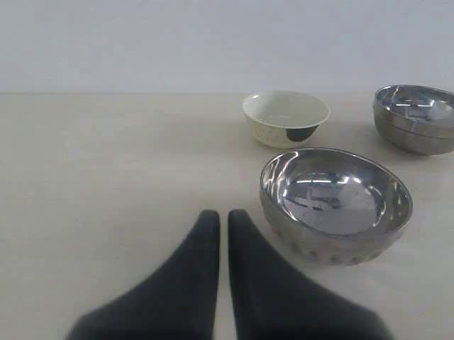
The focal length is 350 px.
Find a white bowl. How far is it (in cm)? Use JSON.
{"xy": [282, 118], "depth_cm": 56.7}
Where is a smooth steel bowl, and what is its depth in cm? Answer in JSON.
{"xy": [333, 203], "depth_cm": 34.4}
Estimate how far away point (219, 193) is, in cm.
41.6
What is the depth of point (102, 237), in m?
0.348
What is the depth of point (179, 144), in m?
0.505
